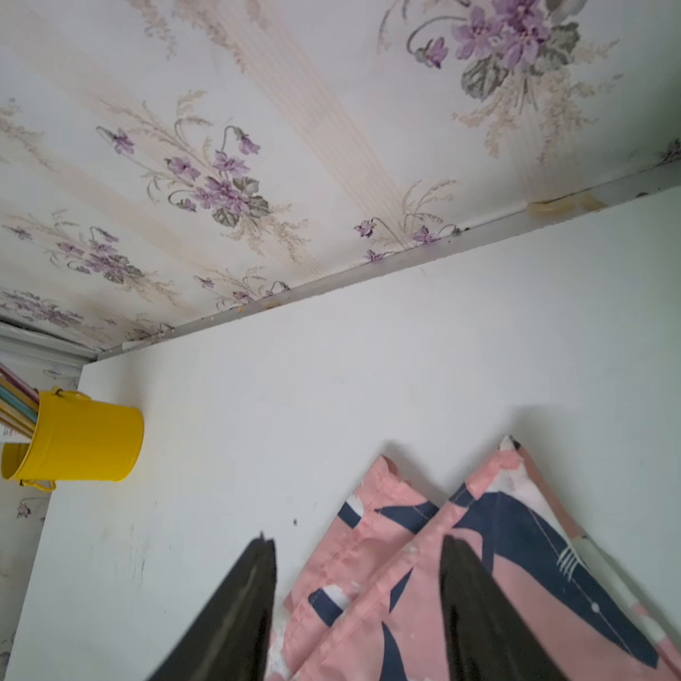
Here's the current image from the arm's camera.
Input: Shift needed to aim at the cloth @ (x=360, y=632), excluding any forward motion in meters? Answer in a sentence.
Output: The end effector points straight at the cloth @ (x=360, y=632) after shifting 0.008 metres right and 0.194 metres down.
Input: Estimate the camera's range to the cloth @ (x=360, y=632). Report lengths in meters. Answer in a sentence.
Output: The camera is separated from the cloth @ (x=360, y=632) by 0.261 metres.
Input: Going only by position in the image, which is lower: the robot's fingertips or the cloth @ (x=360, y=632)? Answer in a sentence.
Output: The cloth @ (x=360, y=632) is lower in the image.
